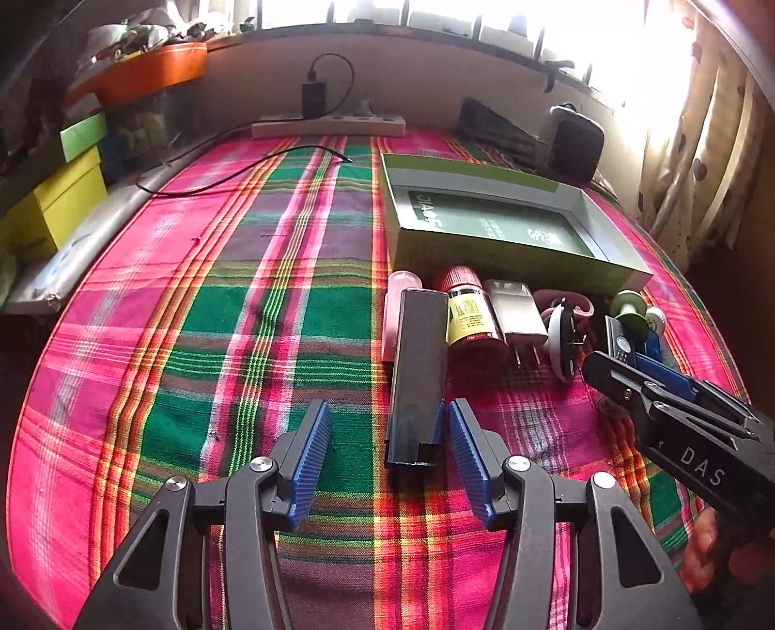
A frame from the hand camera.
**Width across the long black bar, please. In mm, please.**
22 mm

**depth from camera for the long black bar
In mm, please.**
122 mm

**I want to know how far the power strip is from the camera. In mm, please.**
395 mm

